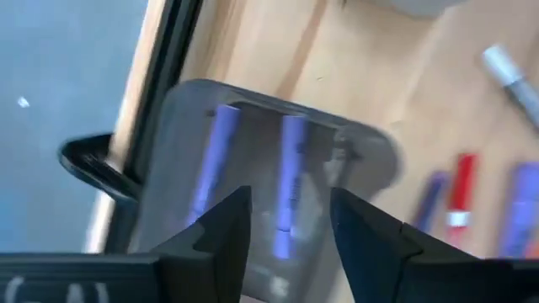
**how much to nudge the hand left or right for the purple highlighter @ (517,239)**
right: 0.179 meters

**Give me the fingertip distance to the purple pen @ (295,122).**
0.120 meters

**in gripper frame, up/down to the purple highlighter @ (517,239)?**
down: 0.077 meters

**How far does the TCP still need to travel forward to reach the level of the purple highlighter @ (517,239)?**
0.078 meters

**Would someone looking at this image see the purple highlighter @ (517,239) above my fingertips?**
no

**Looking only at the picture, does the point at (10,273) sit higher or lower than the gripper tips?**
lower

